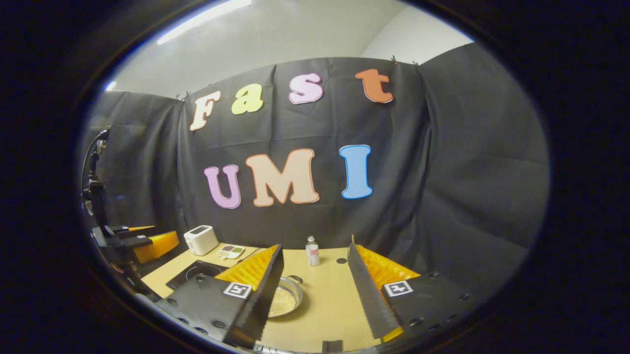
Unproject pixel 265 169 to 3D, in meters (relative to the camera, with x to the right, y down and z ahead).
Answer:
(-0.282, -0.069, 0.850)

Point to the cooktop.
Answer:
(194, 270)

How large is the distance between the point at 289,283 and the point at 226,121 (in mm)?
1094

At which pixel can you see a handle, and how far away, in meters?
(297, 278), 0.577 meters

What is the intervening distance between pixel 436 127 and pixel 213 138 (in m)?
1.427

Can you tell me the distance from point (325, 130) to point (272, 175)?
40.8cm

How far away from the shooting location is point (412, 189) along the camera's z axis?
82.6 cm

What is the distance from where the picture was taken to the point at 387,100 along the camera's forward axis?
0.775 metres

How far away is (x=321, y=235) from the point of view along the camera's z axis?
890mm

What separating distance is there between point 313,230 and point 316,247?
0.181 metres

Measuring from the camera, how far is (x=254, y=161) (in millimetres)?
851

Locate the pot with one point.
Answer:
[286, 301]

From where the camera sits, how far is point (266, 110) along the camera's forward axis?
0.825m

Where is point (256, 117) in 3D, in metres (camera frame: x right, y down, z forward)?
(-0.361, -0.433, 0.838)

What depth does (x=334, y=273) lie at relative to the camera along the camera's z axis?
0.633 meters

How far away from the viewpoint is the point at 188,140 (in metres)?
0.872

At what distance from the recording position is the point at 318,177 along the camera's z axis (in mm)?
856
